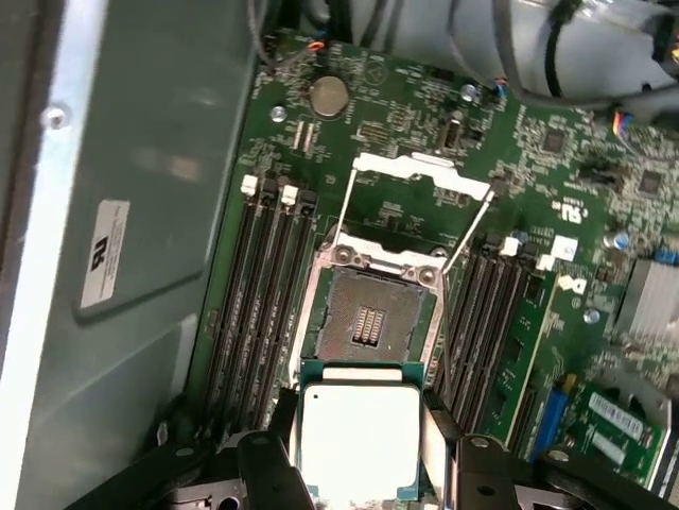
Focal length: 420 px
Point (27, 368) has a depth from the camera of 8.1 centimeters.
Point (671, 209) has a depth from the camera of 23.0 centimeters.
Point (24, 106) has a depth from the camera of 7.6 centimeters.
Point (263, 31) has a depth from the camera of 21.3 centimeters.
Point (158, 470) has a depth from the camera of 9.3 centimeters.
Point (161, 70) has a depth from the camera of 12.6 centimeters.
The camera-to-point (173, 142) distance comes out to 14.7 centimeters.
